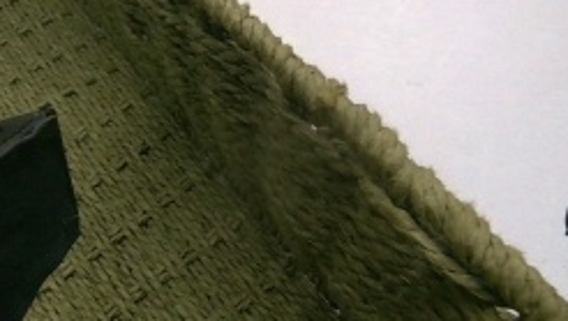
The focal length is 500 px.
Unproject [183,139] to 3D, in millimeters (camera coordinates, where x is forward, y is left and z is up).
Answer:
(220, 44, 9)

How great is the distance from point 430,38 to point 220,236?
150 millimetres

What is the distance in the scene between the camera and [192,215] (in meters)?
0.20

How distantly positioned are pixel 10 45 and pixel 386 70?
0.18m

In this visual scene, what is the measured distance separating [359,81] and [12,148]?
189mm

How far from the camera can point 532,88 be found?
0.794 ft

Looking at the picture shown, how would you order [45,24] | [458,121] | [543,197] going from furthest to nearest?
[45,24] > [458,121] > [543,197]

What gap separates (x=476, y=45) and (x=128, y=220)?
0.19 meters

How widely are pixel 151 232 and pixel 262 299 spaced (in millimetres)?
52

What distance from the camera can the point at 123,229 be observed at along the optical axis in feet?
0.65

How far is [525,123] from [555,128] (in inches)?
0.56

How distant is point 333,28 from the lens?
26.0 cm

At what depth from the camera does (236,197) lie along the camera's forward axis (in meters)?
0.20

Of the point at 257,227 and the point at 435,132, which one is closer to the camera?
the point at 257,227

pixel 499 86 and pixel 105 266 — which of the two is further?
pixel 499 86

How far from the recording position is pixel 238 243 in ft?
0.64

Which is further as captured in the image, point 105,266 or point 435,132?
point 435,132

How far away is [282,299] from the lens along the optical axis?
18.5cm

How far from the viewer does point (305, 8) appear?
26.8 cm

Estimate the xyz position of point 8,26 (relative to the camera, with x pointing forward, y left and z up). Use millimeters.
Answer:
(253, 137, 67)

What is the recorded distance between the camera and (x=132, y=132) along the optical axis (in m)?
0.22

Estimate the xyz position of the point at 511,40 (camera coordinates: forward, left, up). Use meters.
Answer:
(0.259, -0.118, 0.062)

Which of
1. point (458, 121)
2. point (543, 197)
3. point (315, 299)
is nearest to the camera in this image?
point (315, 299)
